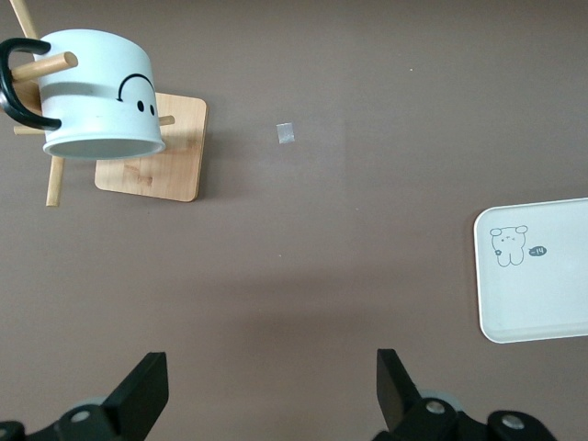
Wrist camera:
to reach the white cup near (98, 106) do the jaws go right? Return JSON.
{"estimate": false}
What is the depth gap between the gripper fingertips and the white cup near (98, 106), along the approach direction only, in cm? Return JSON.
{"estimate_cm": 11.9}
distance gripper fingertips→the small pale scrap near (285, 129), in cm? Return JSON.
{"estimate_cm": 44.2}
